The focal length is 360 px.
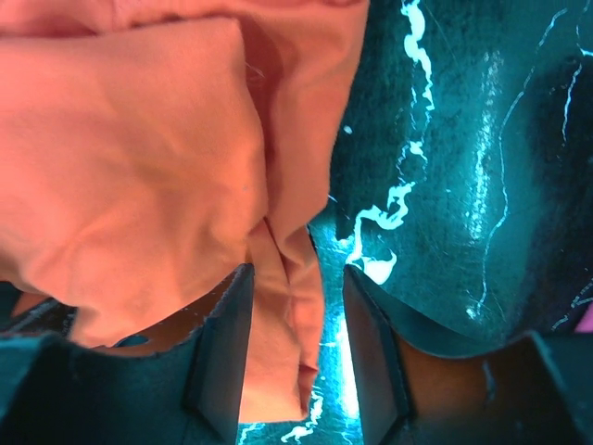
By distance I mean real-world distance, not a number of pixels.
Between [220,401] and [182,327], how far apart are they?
0.02 meters

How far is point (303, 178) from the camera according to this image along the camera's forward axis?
0.14 metres

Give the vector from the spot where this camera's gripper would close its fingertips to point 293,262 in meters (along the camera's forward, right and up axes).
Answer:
(0.007, -0.001, 0.004)

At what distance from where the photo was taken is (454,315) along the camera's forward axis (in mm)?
182

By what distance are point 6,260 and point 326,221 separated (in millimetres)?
132

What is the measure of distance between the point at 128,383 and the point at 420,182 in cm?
13.2

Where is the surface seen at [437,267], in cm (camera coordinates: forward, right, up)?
(17.0, 6.4, -1.9)

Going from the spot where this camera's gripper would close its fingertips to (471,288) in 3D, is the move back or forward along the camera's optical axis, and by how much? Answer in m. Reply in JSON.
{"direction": "forward", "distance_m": 0.025}

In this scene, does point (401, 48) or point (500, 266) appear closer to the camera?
point (401, 48)

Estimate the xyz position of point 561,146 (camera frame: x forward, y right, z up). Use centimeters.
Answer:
(14.2, 10.3, 3.2)

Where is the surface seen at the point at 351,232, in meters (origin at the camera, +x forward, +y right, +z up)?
(0.163, 0.023, -0.003)

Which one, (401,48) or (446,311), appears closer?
(401,48)

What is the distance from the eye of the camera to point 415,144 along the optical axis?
14.4cm

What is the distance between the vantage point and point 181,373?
63 millimetres

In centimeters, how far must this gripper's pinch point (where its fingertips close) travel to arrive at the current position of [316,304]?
3.1

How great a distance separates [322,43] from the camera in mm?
112

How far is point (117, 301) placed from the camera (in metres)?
0.14

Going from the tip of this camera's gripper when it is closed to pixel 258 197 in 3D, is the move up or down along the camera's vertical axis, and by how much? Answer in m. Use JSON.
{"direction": "up", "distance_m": 0.030}

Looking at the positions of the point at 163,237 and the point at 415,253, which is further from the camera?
the point at 415,253

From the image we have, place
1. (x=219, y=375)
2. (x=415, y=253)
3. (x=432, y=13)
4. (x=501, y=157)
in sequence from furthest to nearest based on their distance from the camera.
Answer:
1. (x=415, y=253)
2. (x=501, y=157)
3. (x=432, y=13)
4. (x=219, y=375)

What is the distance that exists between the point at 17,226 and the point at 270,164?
92 mm

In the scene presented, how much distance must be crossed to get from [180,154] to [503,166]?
12.5cm

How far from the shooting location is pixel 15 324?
134 mm

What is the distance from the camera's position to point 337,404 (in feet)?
0.71

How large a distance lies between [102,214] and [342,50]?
9.6cm

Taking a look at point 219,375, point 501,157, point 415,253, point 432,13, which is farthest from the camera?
point 415,253

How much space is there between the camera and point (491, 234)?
16.1 cm
